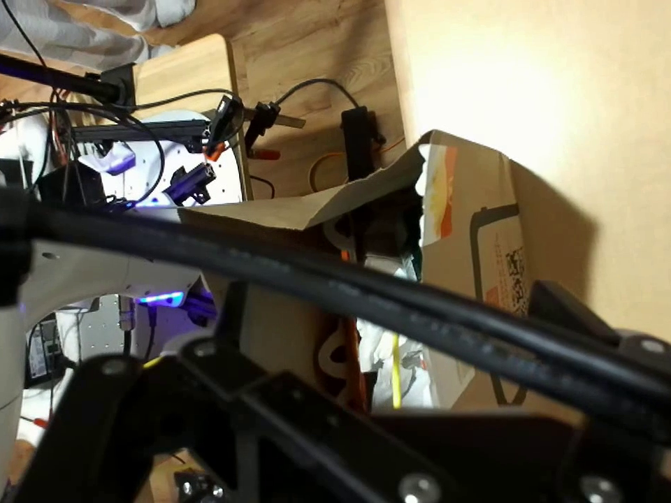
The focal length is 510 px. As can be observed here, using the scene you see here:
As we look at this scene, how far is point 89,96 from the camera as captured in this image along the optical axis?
2.803 ft

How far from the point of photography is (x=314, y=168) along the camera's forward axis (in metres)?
1.629

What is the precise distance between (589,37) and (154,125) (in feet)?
2.070

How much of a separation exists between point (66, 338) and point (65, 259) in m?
0.453

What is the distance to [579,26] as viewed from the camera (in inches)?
23.76

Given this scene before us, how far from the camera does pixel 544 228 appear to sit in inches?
25.11

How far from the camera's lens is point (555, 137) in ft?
2.049

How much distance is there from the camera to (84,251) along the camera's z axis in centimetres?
63.0

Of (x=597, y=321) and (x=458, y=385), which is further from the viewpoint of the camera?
(x=458, y=385)

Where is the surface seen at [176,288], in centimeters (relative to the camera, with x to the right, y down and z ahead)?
(-24.9, 5.7, 78.4)

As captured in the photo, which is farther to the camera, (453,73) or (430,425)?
(453,73)

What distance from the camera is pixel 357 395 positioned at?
0.527 m

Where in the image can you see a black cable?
(336, 279)

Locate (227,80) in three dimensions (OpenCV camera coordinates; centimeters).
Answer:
(-17.1, -27.0, 79.9)

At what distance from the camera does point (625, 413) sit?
0.091m

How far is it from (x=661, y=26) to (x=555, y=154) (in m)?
0.160

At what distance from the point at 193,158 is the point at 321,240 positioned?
393 mm

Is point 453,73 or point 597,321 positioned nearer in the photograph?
point 597,321
